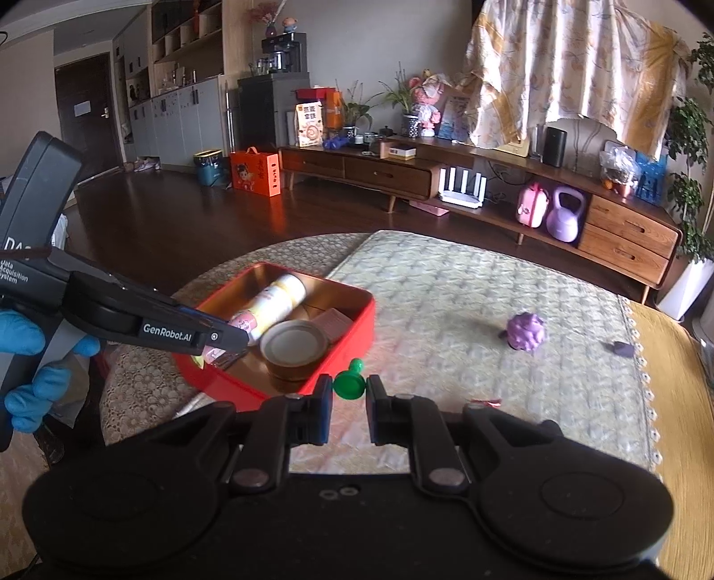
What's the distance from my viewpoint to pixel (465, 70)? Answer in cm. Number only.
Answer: 139
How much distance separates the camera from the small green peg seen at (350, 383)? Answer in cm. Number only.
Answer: 13
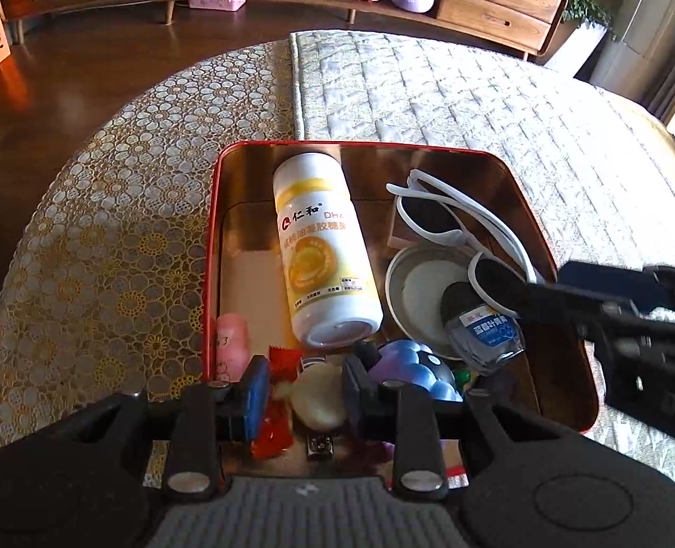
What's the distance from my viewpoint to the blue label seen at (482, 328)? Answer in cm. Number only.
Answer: 19
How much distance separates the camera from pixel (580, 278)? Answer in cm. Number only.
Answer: 16
